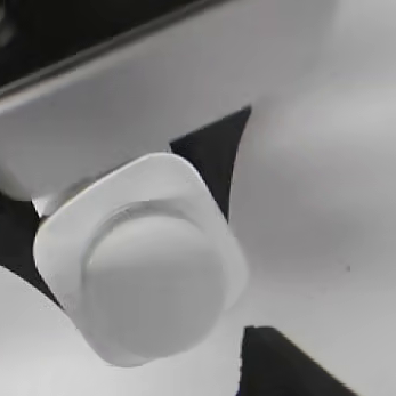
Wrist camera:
Operator: how far left or right do the fingers have to go to be in line with the cap at column 153, row 281
Report lengths in mm. Return JSON. Use signs: + is right.
Robot: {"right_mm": 13}
Operator: How far back from the lens is the cap at column 153, row 281, in mm? Return JSON.
Robot: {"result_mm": 153}
